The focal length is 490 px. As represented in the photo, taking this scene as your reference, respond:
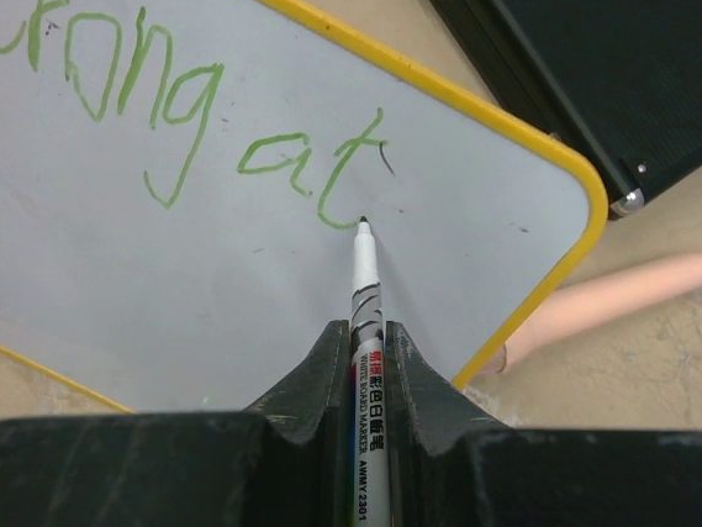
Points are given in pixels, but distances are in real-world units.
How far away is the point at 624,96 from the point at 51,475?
0.40 meters

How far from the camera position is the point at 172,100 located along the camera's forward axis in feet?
0.61

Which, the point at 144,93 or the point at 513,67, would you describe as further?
the point at 513,67

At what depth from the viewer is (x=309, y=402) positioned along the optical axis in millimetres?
87

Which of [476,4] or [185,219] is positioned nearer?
[185,219]

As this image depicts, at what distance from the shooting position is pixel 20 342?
29.2 cm

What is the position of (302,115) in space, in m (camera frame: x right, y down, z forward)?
(-0.017, -0.053, 0.176)

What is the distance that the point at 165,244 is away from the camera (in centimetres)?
22.2

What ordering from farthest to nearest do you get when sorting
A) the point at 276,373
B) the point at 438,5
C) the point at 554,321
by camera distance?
the point at 438,5 > the point at 554,321 > the point at 276,373

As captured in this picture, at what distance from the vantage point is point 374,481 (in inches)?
3.80

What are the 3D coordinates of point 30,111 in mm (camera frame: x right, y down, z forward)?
(-130, -61, 202)

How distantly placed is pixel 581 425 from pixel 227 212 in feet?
1.01

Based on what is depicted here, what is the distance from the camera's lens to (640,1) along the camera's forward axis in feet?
1.17

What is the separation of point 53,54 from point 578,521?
22.2 cm

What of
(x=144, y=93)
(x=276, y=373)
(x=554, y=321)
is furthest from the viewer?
(x=554, y=321)

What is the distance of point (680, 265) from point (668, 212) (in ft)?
0.20

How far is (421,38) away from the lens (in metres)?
0.40

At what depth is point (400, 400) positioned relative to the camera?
0.306ft

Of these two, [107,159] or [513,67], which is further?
[513,67]

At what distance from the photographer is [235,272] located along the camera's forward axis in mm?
220

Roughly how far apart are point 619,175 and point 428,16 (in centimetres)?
20.2

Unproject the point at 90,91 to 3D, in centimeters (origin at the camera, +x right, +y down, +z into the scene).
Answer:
(-10.0, -6.6, 19.1)
